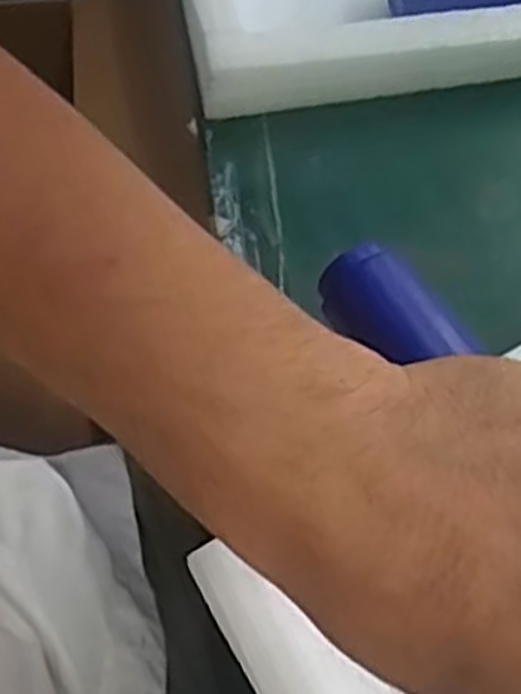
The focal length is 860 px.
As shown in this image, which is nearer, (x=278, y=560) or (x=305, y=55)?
(x=278, y=560)

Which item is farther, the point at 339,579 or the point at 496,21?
the point at 496,21

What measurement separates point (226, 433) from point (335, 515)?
0.101ft

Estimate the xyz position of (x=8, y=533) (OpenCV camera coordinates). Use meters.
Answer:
(-0.133, 0.098, 0.462)

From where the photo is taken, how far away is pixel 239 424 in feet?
0.662

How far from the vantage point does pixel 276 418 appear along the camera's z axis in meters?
0.203

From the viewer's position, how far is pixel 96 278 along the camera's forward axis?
0.207m

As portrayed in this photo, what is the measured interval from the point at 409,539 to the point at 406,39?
11.69 inches

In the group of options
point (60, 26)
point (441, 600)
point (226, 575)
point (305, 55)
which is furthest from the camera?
point (60, 26)

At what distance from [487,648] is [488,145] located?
1.046ft

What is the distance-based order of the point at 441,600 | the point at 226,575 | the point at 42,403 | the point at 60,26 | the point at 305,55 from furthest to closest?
the point at 60,26, the point at 42,403, the point at 305,55, the point at 226,575, the point at 441,600

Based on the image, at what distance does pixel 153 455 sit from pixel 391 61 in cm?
29.2

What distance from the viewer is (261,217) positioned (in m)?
0.427

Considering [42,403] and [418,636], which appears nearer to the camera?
[418,636]

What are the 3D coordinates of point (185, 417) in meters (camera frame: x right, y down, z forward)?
(-0.017, 0.016, 0.201)

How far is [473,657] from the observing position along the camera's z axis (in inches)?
7.73

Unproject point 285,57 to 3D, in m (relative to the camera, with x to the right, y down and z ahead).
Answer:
(0.012, -0.140, 0.408)

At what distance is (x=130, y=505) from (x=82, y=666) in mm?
114

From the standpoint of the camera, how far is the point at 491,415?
0.690 feet

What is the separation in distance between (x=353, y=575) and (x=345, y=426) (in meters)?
0.033

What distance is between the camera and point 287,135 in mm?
449

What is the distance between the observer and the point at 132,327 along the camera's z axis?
0.674ft

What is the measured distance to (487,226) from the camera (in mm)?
443
